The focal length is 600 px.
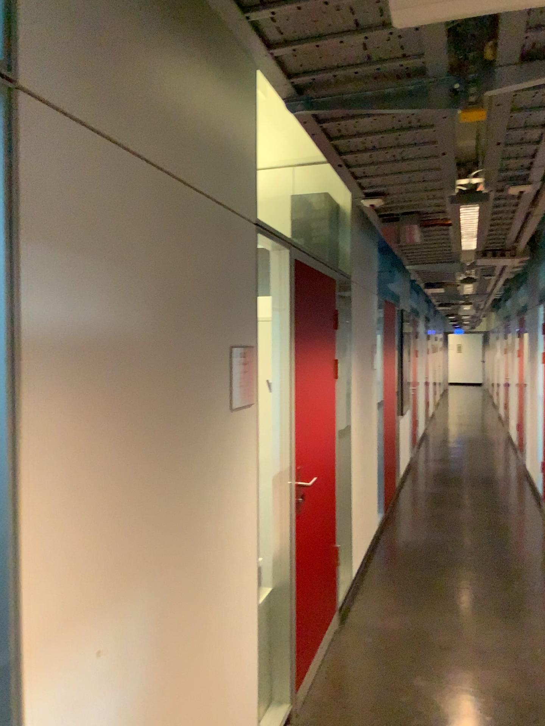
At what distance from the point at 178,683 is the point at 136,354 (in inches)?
36.6

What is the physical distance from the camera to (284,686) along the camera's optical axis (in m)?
2.81

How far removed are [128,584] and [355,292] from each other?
11.3 feet

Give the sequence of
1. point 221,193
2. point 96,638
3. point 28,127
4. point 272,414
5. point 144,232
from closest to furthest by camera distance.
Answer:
point 28,127
point 96,638
point 144,232
point 221,193
point 272,414

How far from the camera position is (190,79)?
1.73 metres

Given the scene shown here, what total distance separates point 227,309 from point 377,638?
95.6 inches

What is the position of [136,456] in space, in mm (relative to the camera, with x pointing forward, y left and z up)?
(1443, 323, -243)

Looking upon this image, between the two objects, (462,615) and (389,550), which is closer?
(462,615)

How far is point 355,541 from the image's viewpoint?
4527mm

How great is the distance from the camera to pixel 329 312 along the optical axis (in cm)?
349

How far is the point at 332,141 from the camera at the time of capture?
1.72 m

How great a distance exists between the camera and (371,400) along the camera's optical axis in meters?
4.97

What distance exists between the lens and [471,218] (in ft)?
9.63

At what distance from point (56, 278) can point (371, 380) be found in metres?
4.02

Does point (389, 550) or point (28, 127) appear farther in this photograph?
point (389, 550)

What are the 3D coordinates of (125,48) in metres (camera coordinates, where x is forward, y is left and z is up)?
(1.39, 0.34, 0.70)

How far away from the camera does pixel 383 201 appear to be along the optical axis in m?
2.56

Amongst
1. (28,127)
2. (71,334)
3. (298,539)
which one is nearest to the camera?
(28,127)

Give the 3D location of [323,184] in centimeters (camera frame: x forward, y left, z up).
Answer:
(436, -38, 123)

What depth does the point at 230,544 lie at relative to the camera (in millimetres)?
2066

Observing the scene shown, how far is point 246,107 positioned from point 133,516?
5.00 ft

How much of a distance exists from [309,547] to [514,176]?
2092 millimetres

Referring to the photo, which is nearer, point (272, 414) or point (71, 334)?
point (71, 334)
